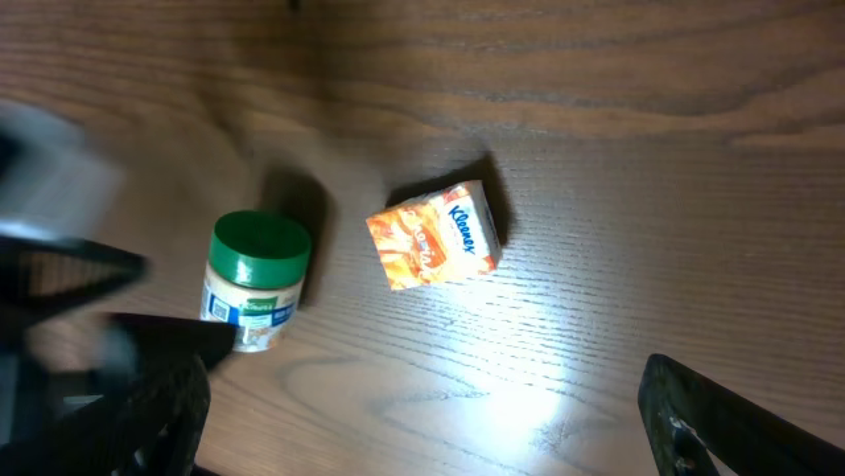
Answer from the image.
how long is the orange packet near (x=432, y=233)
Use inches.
2.9

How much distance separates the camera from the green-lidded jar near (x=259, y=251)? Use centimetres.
27.9

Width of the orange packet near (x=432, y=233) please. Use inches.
2.0

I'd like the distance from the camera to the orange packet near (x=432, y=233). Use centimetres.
25.0

